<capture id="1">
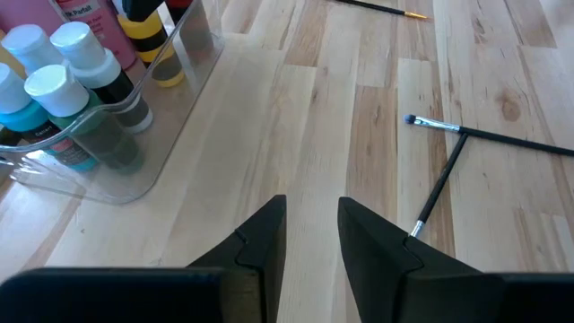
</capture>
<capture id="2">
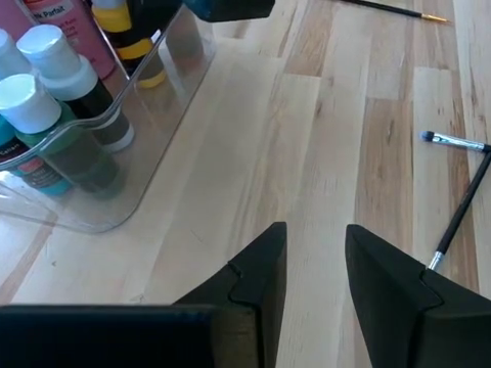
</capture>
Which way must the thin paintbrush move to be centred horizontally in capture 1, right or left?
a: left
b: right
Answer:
a
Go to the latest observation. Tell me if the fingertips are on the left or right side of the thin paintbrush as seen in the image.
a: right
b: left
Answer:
b
